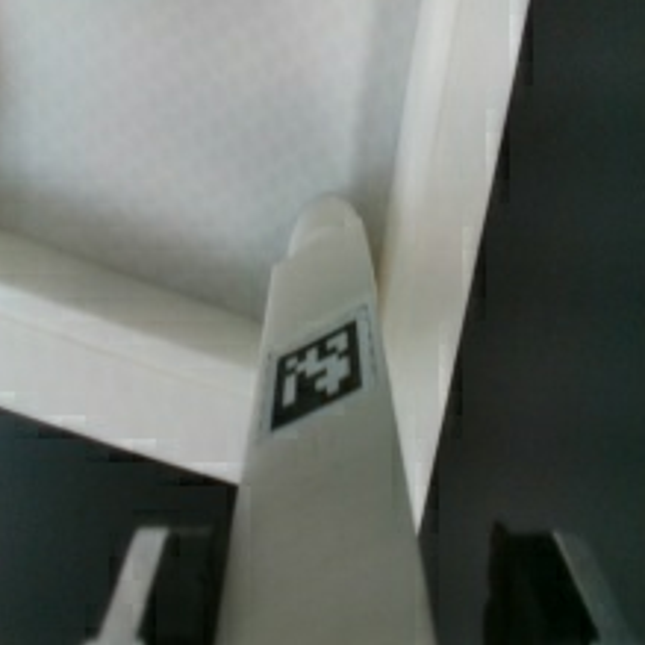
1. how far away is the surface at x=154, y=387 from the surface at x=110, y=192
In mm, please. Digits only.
48
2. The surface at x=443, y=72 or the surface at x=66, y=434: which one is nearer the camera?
surface at x=443, y=72
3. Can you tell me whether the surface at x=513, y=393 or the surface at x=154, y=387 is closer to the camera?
surface at x=154, y=387
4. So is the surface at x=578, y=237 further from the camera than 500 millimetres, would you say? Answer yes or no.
no
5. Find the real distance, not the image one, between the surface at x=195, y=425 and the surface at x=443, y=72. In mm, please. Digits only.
111
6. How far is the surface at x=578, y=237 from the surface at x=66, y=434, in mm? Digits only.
222
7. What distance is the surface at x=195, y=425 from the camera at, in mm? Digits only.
173
